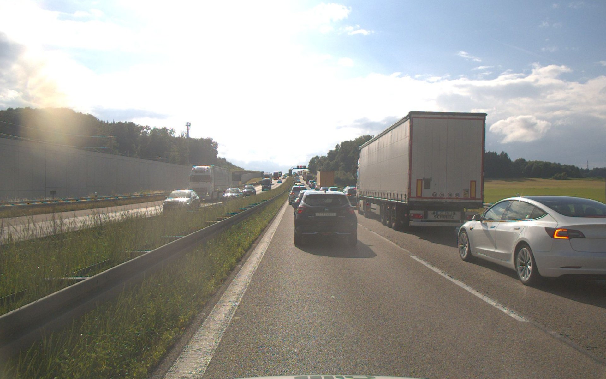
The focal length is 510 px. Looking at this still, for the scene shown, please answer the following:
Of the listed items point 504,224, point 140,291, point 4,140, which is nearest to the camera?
point 140,291

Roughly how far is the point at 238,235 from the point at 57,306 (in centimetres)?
966

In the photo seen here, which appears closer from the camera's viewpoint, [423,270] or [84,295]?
[84,295]

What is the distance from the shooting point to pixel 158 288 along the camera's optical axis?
539 cm

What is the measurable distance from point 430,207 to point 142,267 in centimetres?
1734

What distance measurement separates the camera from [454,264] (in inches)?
419

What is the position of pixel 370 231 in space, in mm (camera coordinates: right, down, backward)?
(2282, 1581, -18769)

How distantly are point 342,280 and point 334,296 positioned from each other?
1340 millimetres

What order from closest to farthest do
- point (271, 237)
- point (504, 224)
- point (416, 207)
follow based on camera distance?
point (504, 224)
point (271, 237)
point (416, 207)

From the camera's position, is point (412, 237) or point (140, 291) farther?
point (412, 237)

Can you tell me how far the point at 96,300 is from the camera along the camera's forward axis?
450cm

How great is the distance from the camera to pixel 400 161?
61.9 ft

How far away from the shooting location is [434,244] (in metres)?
14.4

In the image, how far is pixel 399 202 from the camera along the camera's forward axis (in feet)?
63.3

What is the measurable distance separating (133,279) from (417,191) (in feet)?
42.3

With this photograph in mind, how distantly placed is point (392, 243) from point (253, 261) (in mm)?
5362

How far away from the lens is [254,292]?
24.9 ft

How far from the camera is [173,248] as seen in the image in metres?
7.26

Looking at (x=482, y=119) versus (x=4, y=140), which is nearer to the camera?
(x=482, y=119)

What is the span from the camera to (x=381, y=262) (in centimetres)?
1073

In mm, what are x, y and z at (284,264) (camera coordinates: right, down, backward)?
(-472, 1523, -10435)

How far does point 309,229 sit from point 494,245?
5092 millimetres

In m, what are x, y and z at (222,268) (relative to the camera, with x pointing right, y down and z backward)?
(-1.53, 1.40, -9.12)
